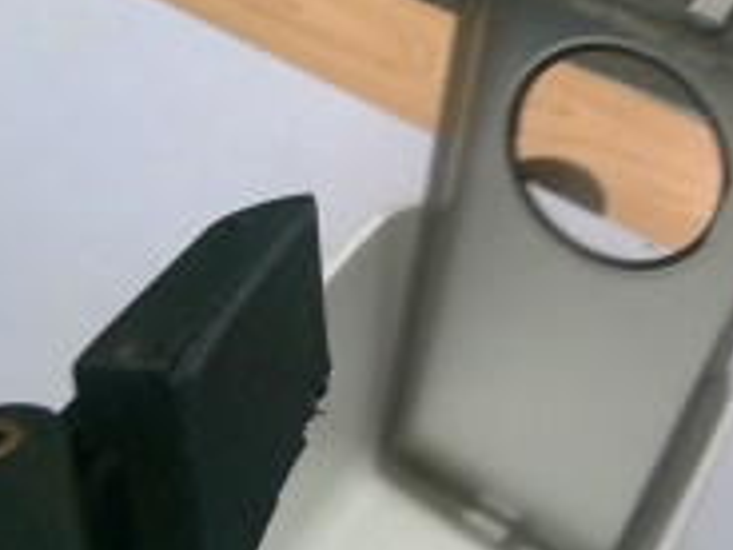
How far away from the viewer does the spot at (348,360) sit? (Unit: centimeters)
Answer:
About 23.6 cm.
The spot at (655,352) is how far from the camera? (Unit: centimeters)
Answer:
Its depth is about 19.7 cm.
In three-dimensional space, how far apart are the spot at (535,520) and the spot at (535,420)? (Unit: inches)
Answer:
My estimate is 1.5 in.
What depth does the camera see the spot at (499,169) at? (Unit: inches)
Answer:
Close to 7.8 in.
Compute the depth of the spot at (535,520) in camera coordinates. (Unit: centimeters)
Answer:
Close to 25.2 cm.
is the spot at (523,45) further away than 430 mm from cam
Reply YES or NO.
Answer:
NO.
